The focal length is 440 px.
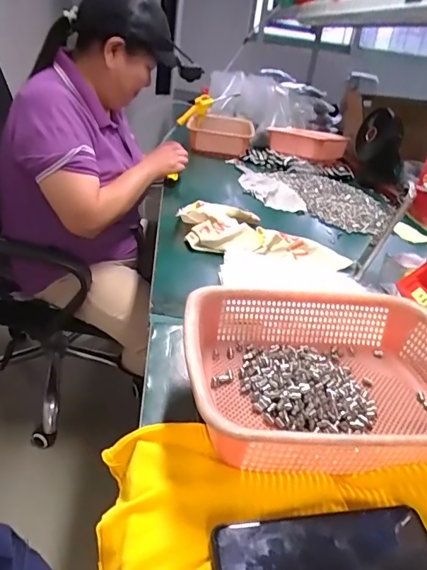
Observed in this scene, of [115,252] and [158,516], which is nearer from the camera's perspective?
[158,516]

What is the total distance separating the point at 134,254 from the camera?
116.5 centimetres

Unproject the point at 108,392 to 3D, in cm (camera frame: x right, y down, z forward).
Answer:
(-32.1, 32.8, 133.9)

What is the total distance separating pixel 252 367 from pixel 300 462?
0.128 meters

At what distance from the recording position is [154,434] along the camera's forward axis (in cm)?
39.1

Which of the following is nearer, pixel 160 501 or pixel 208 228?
pixel 160 501

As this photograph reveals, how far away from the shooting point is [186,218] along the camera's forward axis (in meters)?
0.830

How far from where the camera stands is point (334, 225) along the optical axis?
0.950 metres

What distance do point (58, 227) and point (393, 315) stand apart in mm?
1078

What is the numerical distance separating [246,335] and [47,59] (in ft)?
2.923

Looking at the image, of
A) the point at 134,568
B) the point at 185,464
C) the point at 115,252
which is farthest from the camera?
the point at 115,252

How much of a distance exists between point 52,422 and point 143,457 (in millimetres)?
1015

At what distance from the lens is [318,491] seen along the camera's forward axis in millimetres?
355

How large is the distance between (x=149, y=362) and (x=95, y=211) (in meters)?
0.544

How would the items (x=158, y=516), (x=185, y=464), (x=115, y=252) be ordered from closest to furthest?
(x=158, y=516) < (x=185, y=464) < (x=115, y=252)

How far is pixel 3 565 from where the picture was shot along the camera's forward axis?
19.8cm

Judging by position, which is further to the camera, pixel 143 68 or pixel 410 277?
pixel 143 68

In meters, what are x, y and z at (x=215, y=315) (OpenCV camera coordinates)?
(0.002, 0.034, 0.498)

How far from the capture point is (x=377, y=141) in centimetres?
119.9

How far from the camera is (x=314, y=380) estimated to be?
17.61 inches

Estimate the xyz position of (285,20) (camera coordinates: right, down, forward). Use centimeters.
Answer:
(34.9, -127.0, 210.4)

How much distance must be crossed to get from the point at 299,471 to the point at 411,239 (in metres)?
0.705

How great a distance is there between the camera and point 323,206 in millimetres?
1039
